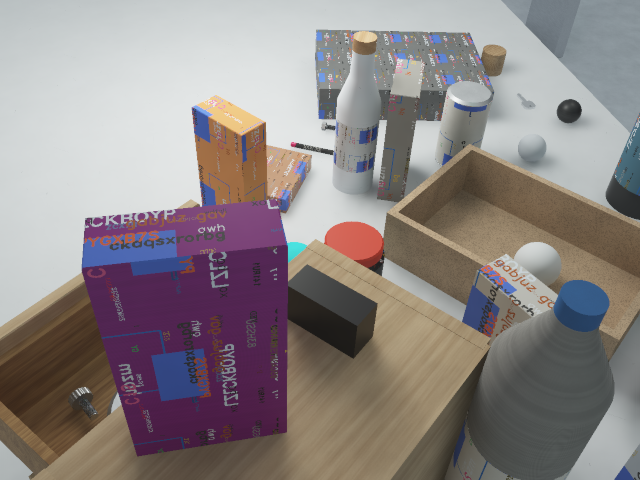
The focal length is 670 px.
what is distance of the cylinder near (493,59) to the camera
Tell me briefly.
The camera is 121.2 centimetres from the cylinder near (493,59).

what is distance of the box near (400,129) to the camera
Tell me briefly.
The camera is 87.9 centimetres from the box near (400,129).

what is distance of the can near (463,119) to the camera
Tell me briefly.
The camera is 95.4 centimetres from the can near (463,119).

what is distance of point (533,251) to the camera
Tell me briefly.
The camera is 81.5 centimetres from point (533,251).

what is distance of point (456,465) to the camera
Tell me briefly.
The camera is 56.0 centimetres from point (456,465).

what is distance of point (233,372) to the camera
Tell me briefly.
The camera is 39.0 centimetres from point (233,372).

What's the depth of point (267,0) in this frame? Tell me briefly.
It's 143.6 centimetres away.

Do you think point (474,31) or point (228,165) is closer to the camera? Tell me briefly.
I'd say point (228,165).

